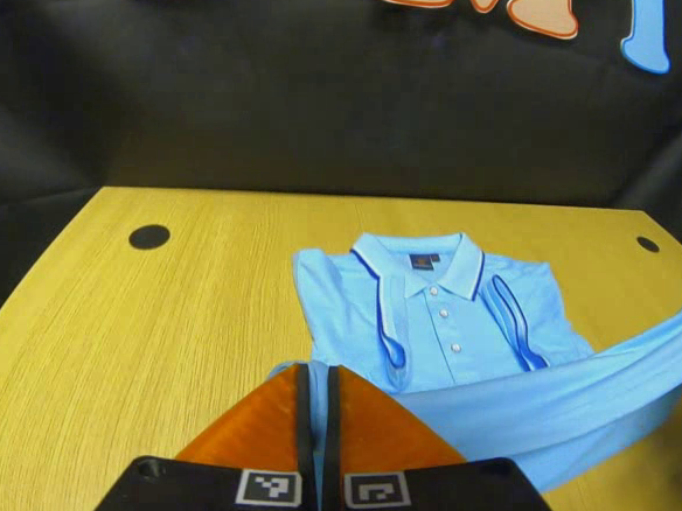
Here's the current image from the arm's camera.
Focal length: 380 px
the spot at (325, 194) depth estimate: 52.8 centimeters
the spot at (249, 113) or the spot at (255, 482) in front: the spot at (255, 482)
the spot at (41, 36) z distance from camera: 27.6 centimeters
